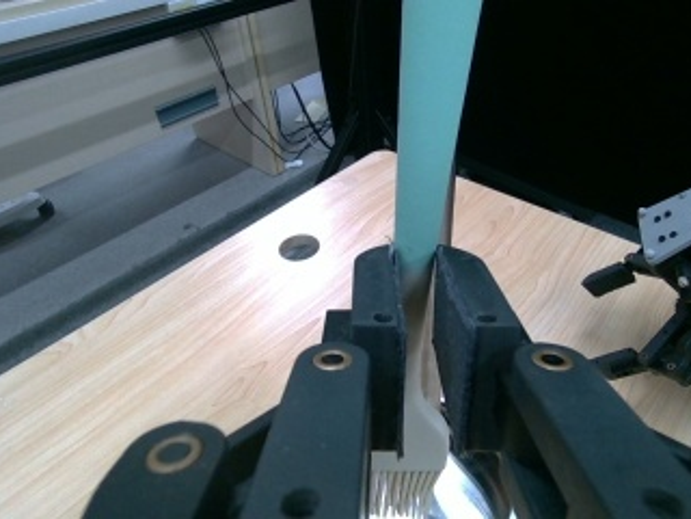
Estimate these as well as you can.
Operator: Estimate the distance from the camera to the brush @ x=426, y=163. Tell me briefly.
Robot: About 90 millimetres from the camera.
Operator: How far from the camera would you say the point at x=143, y=176 is? Tell me briefly.
Robot: Roughly 1928 millimetres from the viewpoint.
Operator: Which is the far one, the point at x=415, y=126 or the point at x=584, y=331? Answer in a sentence.
Robot: My answer is the point at x=584, y=331.
Operator: How far into the scene is the point at x=83, y=178, counting from the camera? Answer in a sentence.
Robot: The camera is 1941 millimetres from the point at x=83, y=178.
